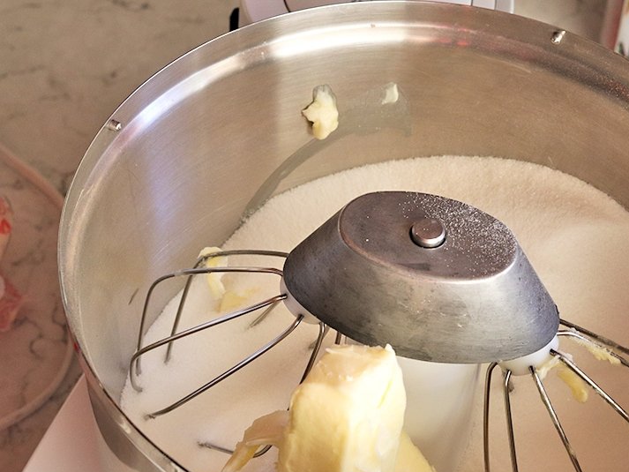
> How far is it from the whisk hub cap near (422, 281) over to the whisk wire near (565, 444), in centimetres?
8.5 centimetres.
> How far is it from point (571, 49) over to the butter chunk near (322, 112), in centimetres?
11.0 centimetres.
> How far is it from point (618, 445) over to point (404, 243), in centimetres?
14.4 centimetres.
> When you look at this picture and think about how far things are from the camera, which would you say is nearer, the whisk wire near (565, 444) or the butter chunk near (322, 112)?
The whisk wire.
